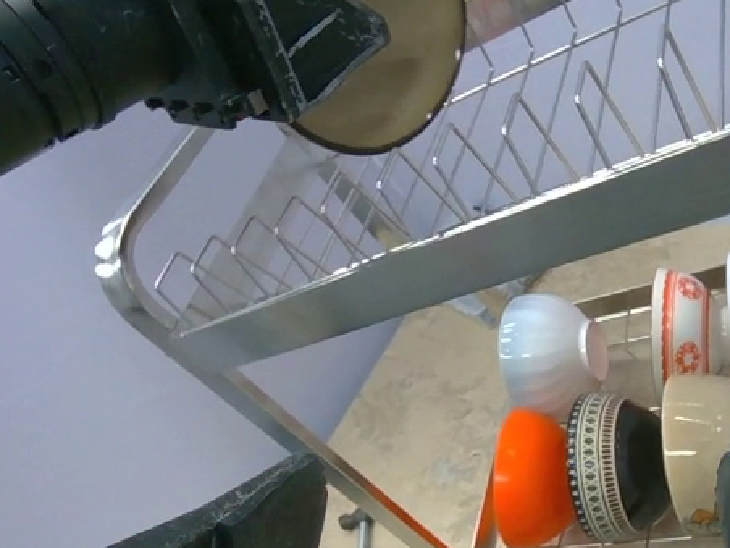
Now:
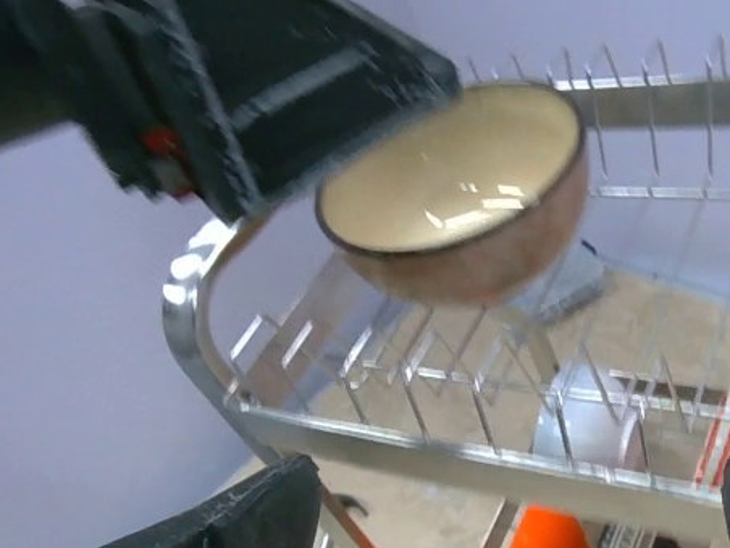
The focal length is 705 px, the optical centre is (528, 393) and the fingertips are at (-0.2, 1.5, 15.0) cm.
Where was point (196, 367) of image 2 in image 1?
[142, 322]
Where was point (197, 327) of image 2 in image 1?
[132, 288]
